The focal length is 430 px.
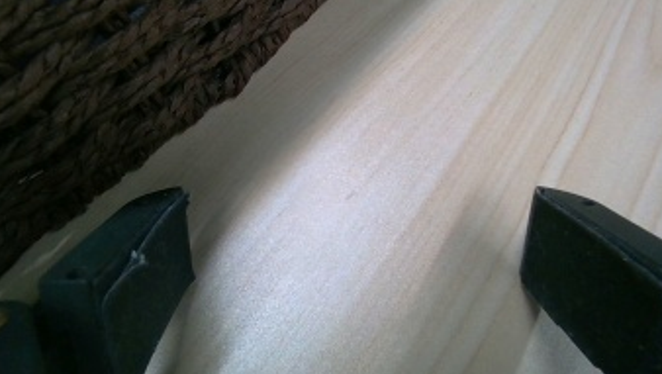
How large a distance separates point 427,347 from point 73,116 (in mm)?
89

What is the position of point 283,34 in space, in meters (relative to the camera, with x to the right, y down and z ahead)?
(-0.015, -0.046, 0.128)

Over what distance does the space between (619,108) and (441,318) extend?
0.282 feet

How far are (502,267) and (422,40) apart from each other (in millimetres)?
77

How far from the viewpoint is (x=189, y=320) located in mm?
84

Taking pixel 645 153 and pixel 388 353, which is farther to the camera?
pixel 645 153

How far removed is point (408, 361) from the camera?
0.090 metres

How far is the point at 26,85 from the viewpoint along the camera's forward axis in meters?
0.075

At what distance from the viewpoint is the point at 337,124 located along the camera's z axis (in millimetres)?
118

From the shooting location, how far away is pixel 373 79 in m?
0.127

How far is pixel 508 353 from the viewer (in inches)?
3.63

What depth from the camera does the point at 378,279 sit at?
9.8 centimetres

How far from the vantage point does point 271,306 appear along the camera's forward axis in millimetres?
93

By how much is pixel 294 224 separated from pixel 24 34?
65 mm

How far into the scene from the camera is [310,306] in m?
0.094

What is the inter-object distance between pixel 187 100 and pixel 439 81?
0.240ft

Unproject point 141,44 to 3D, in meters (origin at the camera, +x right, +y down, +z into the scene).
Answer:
(-0.041, -0.031, 0.090)

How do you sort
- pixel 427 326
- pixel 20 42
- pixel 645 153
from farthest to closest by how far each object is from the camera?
pixel 645 153
pixel 427 326
pixel 20 42

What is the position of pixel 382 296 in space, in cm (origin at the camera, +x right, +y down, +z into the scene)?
(1.2, 2.5, 9.6)

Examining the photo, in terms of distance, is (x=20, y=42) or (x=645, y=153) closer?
(x=20, y=42)

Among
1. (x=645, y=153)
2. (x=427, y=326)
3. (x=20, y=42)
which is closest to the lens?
(x=20, y=42)

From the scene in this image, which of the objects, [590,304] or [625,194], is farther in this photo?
[625,194]

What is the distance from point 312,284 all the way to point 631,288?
0.193 feet
